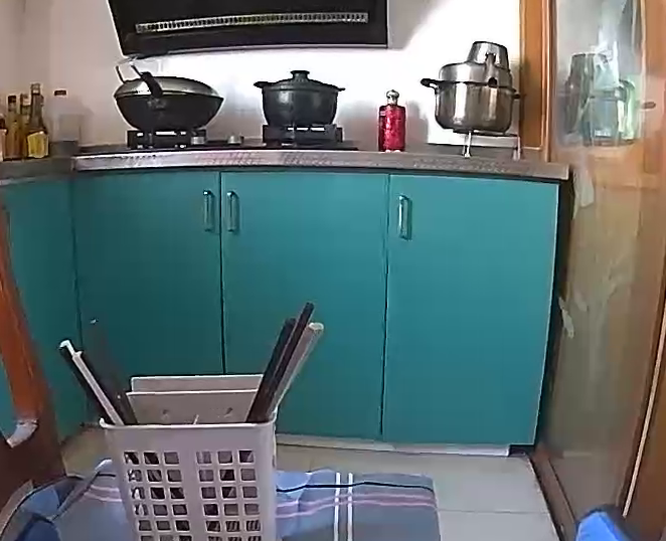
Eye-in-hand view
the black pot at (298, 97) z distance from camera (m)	1.70
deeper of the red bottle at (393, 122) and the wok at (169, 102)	red bottle
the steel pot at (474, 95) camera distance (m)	1.77
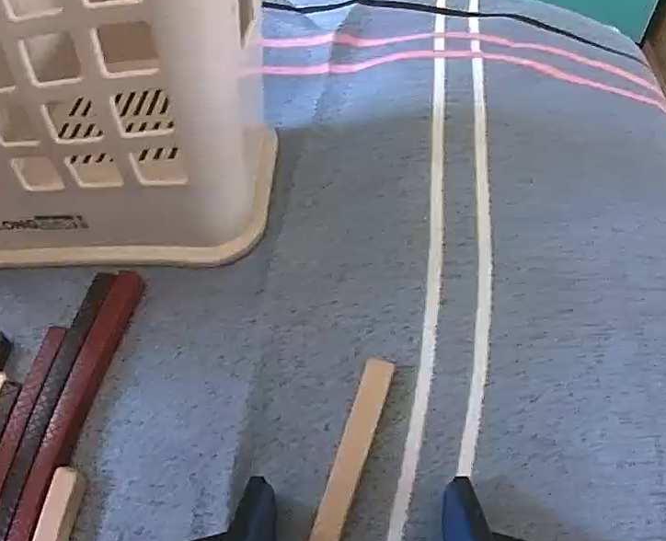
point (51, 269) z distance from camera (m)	0.16
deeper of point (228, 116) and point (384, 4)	point (384, 4)
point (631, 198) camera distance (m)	0.17
